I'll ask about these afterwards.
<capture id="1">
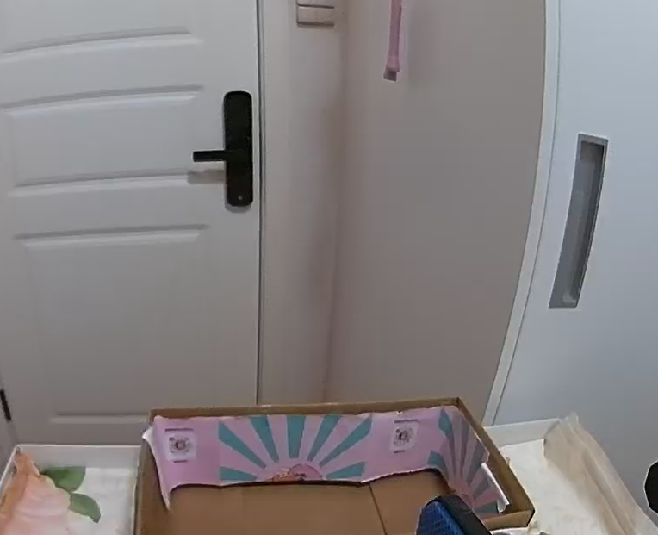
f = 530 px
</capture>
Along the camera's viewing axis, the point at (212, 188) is 1.23 metres out.
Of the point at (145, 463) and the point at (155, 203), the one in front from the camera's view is the point at (145, 463).
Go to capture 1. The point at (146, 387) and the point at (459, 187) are 1.06 metres apart.
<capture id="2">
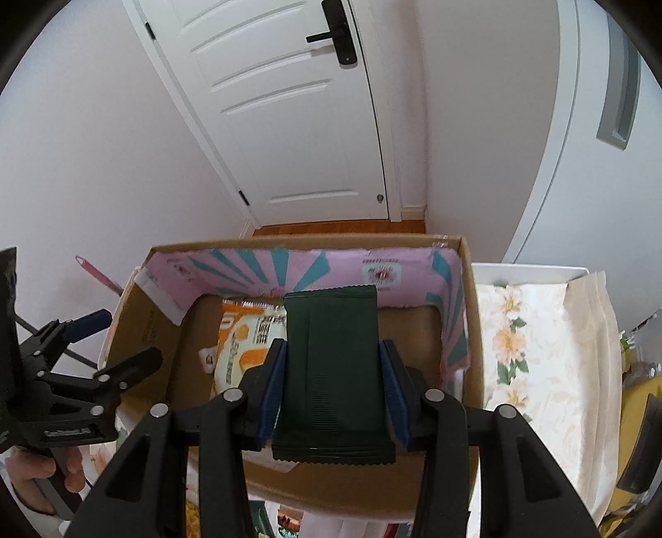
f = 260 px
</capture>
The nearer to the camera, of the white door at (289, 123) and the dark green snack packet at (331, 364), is the dark green snack packet.
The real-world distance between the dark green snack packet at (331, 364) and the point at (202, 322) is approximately 0.24 metres.
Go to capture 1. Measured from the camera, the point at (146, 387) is 1.38 metres away.
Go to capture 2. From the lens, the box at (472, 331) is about 0.12 metres away.
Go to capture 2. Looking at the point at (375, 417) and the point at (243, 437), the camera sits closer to the point at (243, 437).
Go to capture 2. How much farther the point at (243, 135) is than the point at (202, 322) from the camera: 0.66 metres.
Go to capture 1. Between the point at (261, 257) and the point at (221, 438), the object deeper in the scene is the point at (261, 257).
